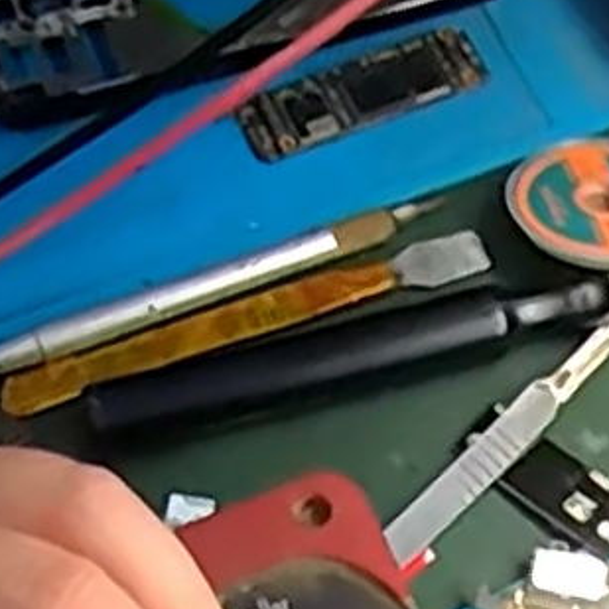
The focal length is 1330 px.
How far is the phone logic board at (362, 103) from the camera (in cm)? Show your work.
Opposite edges: (242, 136), (475, 51)
Physical size ≈ 6.3 cm
Apparent size = sqrt((475 - 242)^2 + (136 - 51)^2) = 248 px
Distance from the camera = focal length * physical size / apparent size = 1330 * 6.3 / 248 = 33.8 cm
